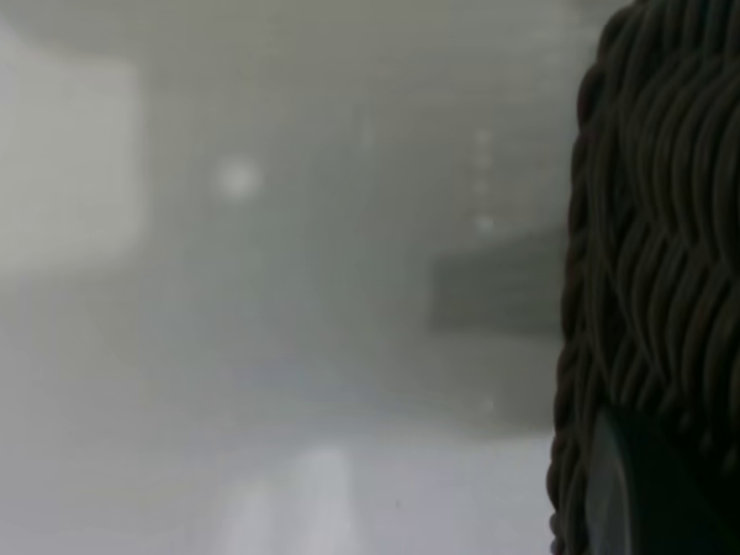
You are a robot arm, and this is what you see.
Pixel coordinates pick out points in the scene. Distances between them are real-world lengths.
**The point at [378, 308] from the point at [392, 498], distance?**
6 centimeters

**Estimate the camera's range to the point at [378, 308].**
21 centimeters

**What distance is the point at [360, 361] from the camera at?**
21 centimeters

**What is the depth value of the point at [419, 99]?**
20 centimeters

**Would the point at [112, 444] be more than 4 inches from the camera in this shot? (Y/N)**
Y

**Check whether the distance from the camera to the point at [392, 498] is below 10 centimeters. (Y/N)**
N

